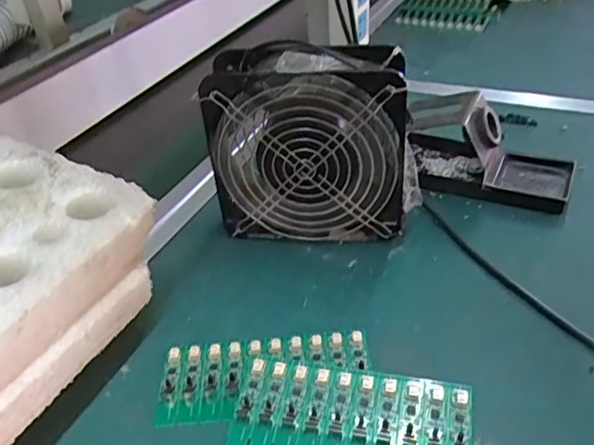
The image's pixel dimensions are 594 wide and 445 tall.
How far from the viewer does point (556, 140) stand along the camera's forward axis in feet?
1.986

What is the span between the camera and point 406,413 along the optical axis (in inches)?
13.05

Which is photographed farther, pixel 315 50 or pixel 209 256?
pixel 209 256

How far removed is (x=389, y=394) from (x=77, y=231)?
0.214 m

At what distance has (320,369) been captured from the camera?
0.357 meters

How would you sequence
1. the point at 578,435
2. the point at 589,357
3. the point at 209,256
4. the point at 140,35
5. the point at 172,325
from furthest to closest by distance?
the point at 140,35, the point at 209,256, the point at 172,325, the point at 589,357, the point at 578,435

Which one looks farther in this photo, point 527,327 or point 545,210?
point 545,210

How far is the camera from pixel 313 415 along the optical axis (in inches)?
13.22

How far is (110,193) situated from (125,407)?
139 mm

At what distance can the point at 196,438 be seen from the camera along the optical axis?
33.7 centimetres

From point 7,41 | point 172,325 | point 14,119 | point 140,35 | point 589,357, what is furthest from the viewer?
point 7,41

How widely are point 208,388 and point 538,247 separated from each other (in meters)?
0.276

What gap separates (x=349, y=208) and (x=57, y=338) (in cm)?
23.1

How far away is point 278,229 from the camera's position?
1.539ft

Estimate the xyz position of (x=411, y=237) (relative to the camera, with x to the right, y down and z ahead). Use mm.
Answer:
(93, 13, 458)

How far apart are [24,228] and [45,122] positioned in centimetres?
30.2

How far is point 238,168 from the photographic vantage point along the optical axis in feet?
1.436

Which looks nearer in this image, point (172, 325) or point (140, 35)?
point (172, 325)

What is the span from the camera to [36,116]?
589mm

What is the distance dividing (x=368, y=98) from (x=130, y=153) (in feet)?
1.252

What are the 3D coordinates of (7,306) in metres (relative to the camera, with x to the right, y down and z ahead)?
(-0.151, 0.044, 0.291)

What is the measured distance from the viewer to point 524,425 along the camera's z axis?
33.0 cm

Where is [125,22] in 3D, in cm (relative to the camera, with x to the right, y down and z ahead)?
(-25.5, -29.8, 83.4)
